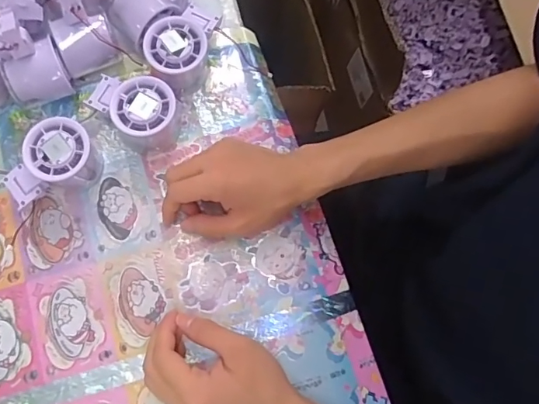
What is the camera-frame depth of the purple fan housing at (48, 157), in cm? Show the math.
Edges: (5, 184), (93, 146)
Real size across the line of sight ≈ 9.0 cm
Size in pixels = √((93 − 5)² + (184 − 146)²) = 96 px
Focal length ≈ 460 px
Distance = focal length × real size / size in pixels = 460 × 9.0 / 96 = 43.1 cm
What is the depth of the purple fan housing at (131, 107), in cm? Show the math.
Edges: (88, 105), (177, 105)
Real size across the line of sight ≈ 8.6 cm
Size in pixels = 177 − 88 = 89 px
Distance = focal length × real size / size in pixels = 460 × 8.6 / 89 = 44.4 cm
